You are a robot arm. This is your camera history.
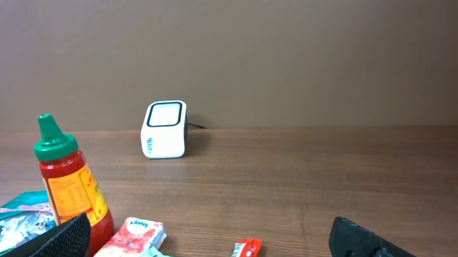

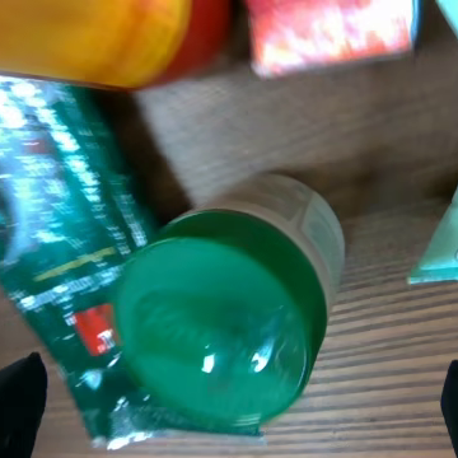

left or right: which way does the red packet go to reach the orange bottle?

left

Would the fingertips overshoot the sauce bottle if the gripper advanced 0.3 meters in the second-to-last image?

yep

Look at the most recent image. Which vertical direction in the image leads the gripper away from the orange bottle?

down

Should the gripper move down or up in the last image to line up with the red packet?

up

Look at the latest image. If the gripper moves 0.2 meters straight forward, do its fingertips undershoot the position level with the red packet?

nope

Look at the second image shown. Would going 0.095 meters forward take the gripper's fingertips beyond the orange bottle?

yep

